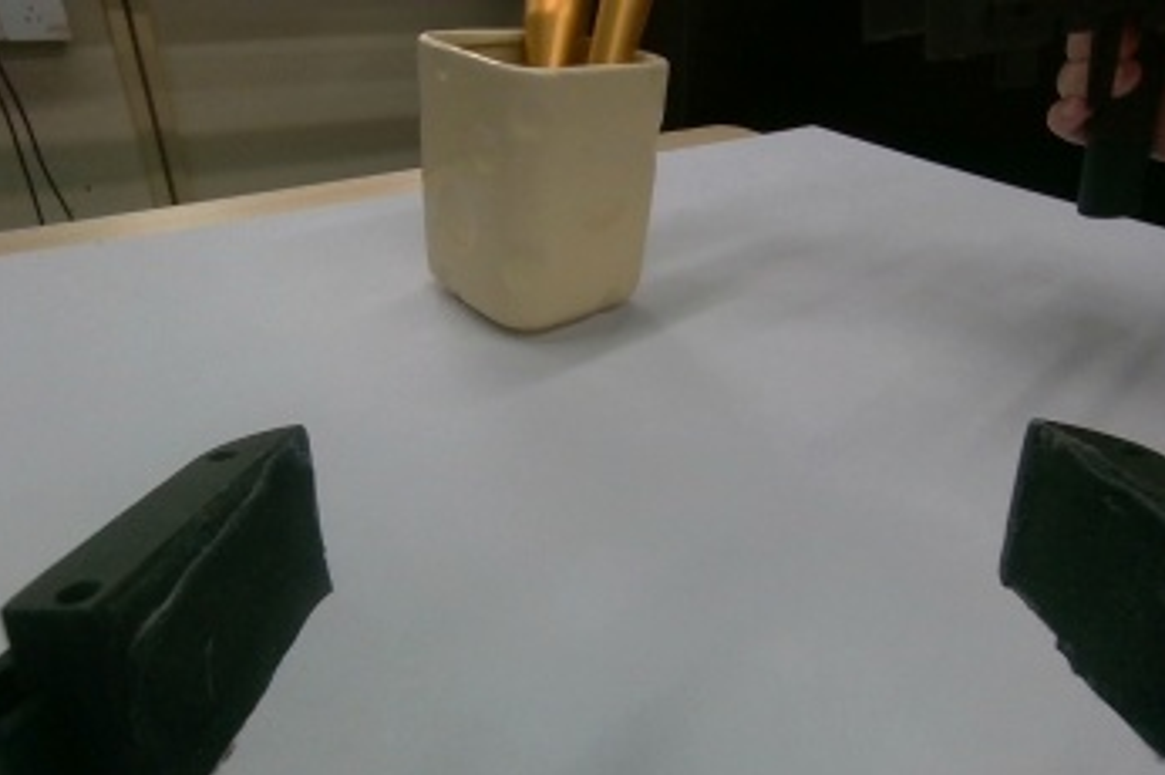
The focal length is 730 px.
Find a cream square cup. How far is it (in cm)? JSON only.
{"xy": [543, 187], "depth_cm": 27.6}
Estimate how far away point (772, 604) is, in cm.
20.5
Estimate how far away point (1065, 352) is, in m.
0.351
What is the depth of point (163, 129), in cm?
129.3
